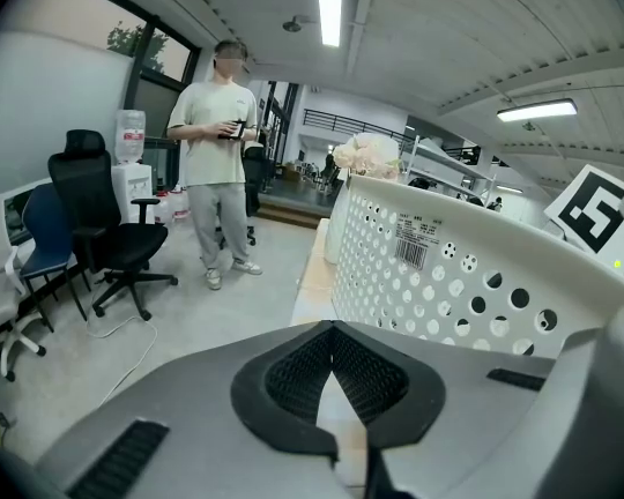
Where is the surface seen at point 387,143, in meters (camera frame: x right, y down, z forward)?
(0.234, -0.332, 0.459)

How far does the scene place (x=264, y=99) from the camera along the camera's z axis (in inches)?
129.50

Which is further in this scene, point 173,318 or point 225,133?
point 173,318

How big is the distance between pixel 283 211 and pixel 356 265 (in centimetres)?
307.2

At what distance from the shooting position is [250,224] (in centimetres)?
260.5

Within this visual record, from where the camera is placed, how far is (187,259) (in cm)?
153.8

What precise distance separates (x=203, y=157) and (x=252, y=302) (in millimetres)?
1061

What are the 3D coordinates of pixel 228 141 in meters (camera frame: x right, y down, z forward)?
(-0.530, -0.654, 0.919)

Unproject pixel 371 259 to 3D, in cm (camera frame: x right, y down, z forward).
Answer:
(6.5, 1.1, 18.6)

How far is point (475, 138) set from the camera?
2.30 meters

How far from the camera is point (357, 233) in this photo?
220 millimetres

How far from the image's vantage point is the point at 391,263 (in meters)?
0.15

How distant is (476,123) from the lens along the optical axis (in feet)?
6.58

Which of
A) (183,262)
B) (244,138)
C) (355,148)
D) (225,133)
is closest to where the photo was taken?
(355,148)

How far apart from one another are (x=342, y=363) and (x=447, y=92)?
3729 mm

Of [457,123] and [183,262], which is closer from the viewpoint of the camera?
[183,262]

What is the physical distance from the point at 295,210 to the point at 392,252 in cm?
316.8

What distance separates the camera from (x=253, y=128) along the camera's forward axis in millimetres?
1009

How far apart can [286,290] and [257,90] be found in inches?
162.15

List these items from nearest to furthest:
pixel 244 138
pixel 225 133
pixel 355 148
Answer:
pixel 355 148, pixel 225 133, pixel 244 138

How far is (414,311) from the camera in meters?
0.12

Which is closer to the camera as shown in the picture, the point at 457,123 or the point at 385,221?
the point at 385,221

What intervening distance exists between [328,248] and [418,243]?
303 millimetres
